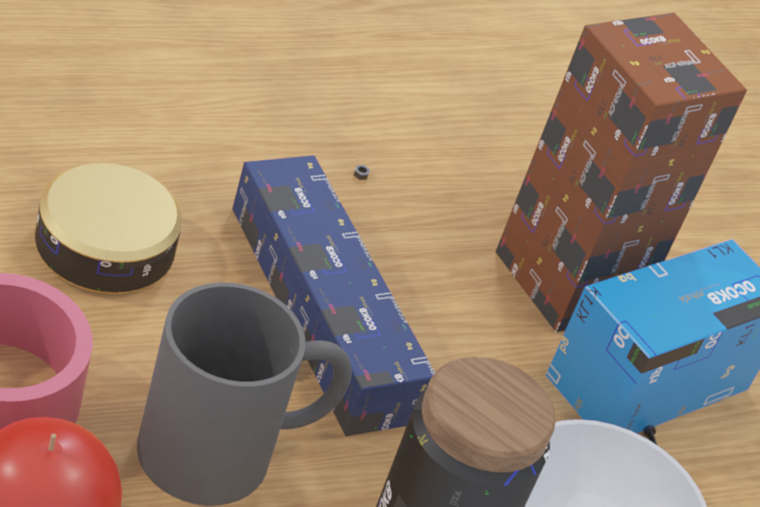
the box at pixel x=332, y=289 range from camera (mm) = 1052
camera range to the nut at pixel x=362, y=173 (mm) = 1194
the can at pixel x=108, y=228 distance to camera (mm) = 1053
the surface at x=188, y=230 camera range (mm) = 1121
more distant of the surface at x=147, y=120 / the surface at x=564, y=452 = surface at x=147, y=120
